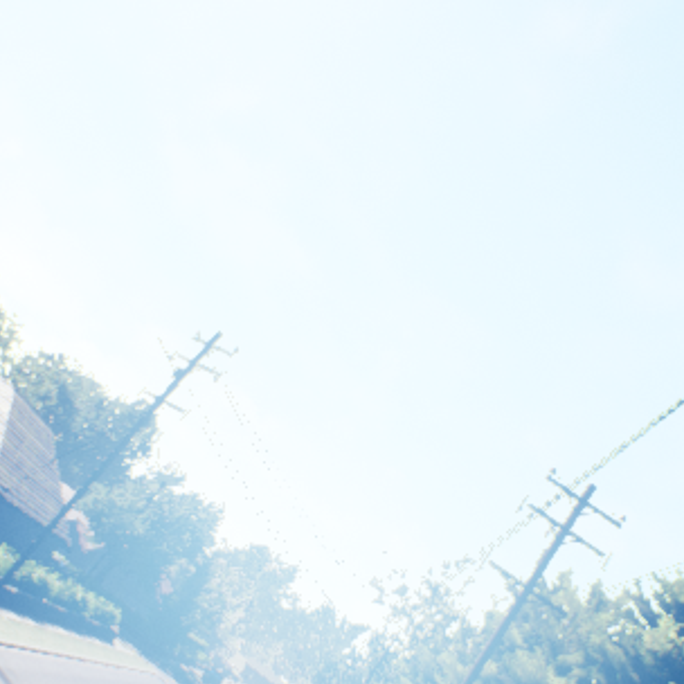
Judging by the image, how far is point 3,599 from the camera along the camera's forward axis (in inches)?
1074

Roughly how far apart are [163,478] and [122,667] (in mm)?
31464

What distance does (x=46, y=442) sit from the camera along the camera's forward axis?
38303mm

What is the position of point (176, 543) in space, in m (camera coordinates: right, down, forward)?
(-15.20, 18.84, 63.29)

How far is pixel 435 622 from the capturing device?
60.7 meters

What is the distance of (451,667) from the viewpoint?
22233 millimetres

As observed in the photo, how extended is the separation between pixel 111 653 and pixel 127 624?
78.5ft

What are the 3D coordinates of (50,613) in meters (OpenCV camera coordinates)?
(-13.94, 13.07, 32.23)

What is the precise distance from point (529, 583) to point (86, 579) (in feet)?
180

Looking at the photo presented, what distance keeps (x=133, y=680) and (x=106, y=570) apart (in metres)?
31.8

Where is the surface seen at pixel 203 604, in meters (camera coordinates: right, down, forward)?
(-13.65, 26.06, 66.72)

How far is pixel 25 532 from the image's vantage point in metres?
32.7

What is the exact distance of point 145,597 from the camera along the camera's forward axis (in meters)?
68.0

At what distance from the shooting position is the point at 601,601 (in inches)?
711

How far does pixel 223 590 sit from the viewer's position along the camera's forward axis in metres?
71.6

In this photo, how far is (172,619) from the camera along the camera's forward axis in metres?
61.5
